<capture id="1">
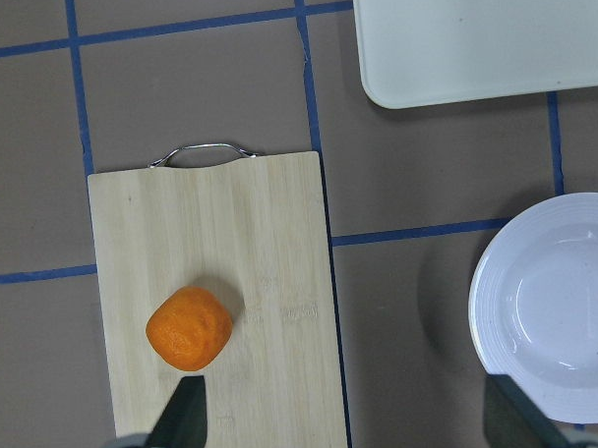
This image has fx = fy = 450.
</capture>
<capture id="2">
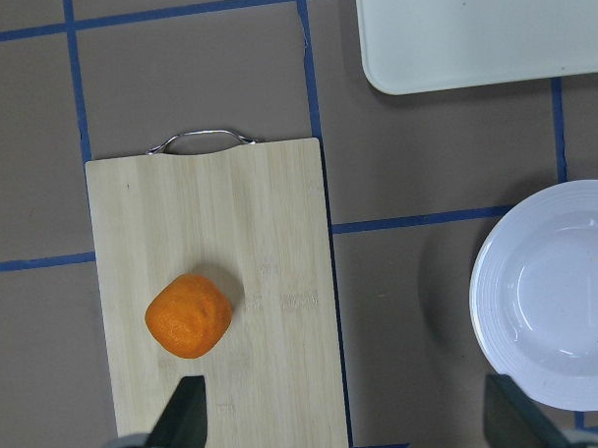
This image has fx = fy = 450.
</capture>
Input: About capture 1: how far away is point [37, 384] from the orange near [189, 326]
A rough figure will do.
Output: Approximately 0.22 m
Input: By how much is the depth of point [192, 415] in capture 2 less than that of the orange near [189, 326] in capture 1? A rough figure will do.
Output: 0.28 m
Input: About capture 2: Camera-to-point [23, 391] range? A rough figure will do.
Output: Approximately 0.50 m
